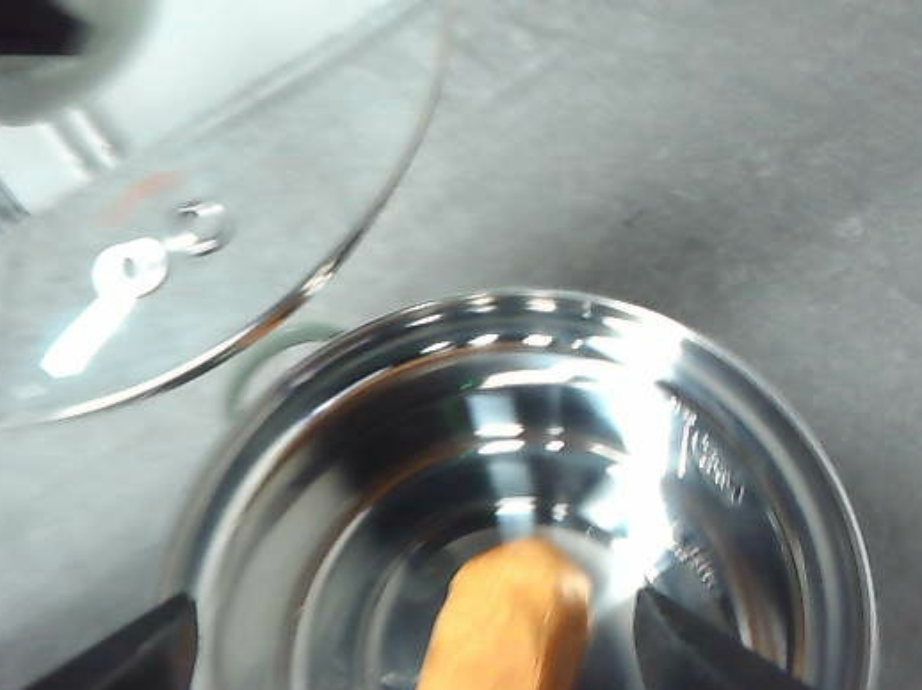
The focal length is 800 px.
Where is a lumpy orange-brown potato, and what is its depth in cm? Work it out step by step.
Pixel: (513, 623)
Opposite edges: (430, 636), (572, 683)
Size in the image = √((572 − 430)² + (683 − 636)²) = 150 px
Actual size ≈ 5.6 cm
Depth = focal length × actual size ÷ size in the image = 800 × 5.6 ÷ 150 = 29.9 cm
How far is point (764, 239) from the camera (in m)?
0.47
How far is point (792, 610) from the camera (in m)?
0.26
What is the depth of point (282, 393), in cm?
32.5
